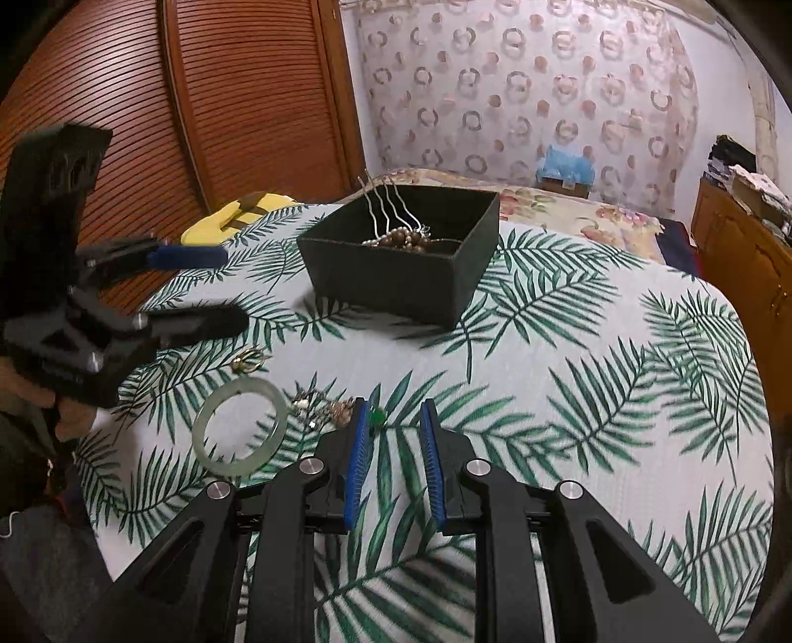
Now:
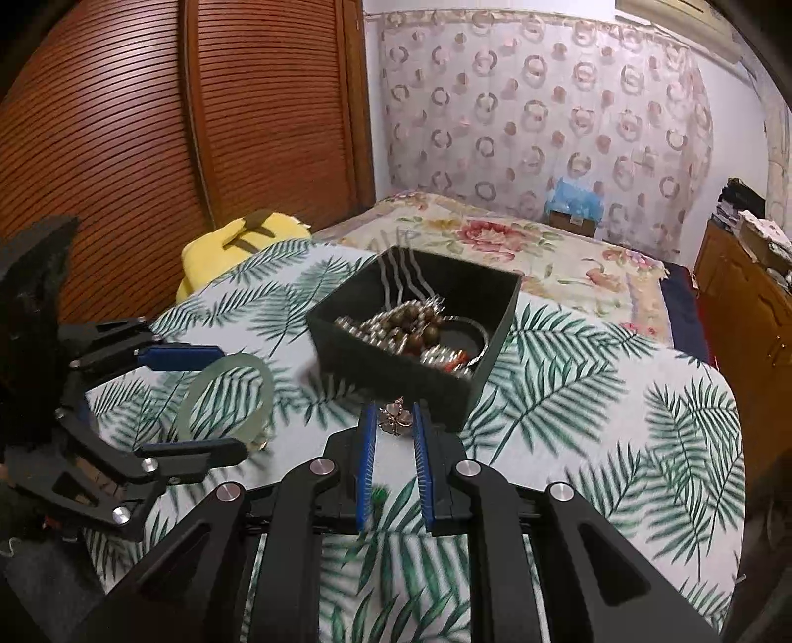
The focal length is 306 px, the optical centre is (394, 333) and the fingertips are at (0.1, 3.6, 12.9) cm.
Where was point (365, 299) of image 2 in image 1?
[355, 228]
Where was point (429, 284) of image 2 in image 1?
[414, 216]
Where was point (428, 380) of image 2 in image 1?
[413, 270]
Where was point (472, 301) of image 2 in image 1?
[454, 222]
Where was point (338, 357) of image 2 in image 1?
[330, 274]
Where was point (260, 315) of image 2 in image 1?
[257, 265]
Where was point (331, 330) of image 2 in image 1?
[322, 245]
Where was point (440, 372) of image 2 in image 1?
[423, 256]
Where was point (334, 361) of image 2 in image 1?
[327, 279]
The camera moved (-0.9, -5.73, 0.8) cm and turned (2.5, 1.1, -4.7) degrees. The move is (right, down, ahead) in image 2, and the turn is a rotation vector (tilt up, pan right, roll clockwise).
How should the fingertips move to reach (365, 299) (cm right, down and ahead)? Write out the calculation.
Match in image 1: (355, 228)
Lens distortion: too large to triangulate
Depth by eye ≈ 26.7 cm
Right of the camera = (x - centre x) × depth / focal length = (365 - 394) × 26.7 / 306 = -2.5 cm
Down from the camera = (y - centre y) × depth / focal length = (299 - 333) × 26.7 / 306 = -3.0 cm
From the fingertips = (right, down, depth) - fingertips = (-2.5, -3.0, 26.7) - (0.1, 3.6, 12.9) = (-2.6, -6.6, 13.8) cm
If I closed now, would that point be between the fingertips? no
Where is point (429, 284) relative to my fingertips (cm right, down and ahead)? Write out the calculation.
Match in image 1: (414, 216)
Lens distortion: too large to triangulate
Depth by eye ≈ 28.5 cm
Right of the camera = (x - centre x) × depth / focal length = (429 - 394) × 28.5 / 306 = 3.3 cm
Down from the camera = (y - centre y) × depth / focal length = (284 - 333) × 28.5 / 306 = -4.6 cm
From the fingertips = (right, down, depth) - fingertips = (3.3, -4.6, 28.5) - (0.1, 3.6, 12.9) = (3.2, -8.2, 15.6) cm
If I closed now, would that point be between the fingertips? no
